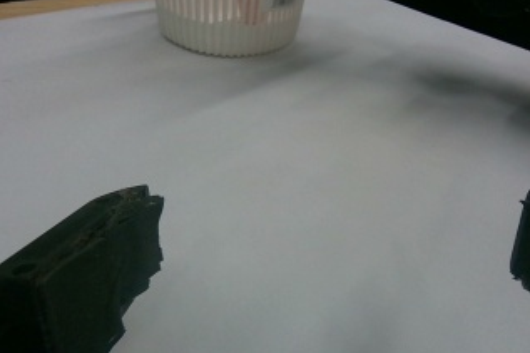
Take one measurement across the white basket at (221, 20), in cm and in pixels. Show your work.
Actual size ≈ 13.4 cm
Opposite edges: (159, 21), (298, 21)
Size in the image = 298 - 159 = 139 px
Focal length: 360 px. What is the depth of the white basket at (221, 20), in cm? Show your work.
Depth = focal length · actual size / size in the image = 360 · 13.4 / 139 = 34.7 cm
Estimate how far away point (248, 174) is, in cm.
22.9
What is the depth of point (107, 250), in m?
0.07
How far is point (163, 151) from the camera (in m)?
0.23
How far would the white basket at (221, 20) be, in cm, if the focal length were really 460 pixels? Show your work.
Depth = focal length · actual size / size in the image = 460 · 13.4 / 139 = 44.3 cm
